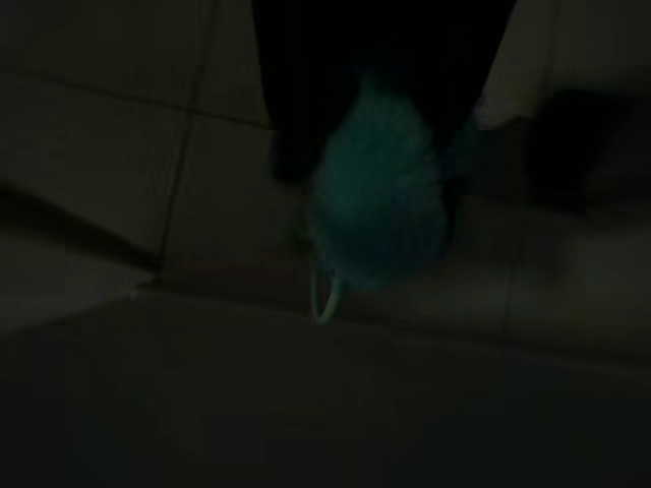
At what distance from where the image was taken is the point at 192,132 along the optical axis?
628mm

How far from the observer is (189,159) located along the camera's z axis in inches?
24.71

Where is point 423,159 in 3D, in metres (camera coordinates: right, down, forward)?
(0.017, -0.016, 0.070)

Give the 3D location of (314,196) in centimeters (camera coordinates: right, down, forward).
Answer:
(-0.2, -1.0, 7.4)

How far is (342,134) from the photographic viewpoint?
0.070 meters

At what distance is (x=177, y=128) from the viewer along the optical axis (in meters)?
0.626

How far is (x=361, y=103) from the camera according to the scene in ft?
0.224

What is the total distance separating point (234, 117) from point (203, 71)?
0.086m

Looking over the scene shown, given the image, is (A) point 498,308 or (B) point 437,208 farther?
(A) point 498,308

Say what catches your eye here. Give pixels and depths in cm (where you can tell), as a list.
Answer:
- pale ring (326,295)
- teal fuzzy key fob (380,194): 7.1 cm

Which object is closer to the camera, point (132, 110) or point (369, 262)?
point (369, 262)

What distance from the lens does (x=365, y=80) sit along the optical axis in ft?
0.222

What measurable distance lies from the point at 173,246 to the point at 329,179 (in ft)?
1.965

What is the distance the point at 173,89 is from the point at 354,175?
2.136 ft

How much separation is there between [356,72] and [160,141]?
2.069 ft

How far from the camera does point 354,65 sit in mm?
67

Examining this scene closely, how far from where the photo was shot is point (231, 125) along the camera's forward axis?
2.082 ft
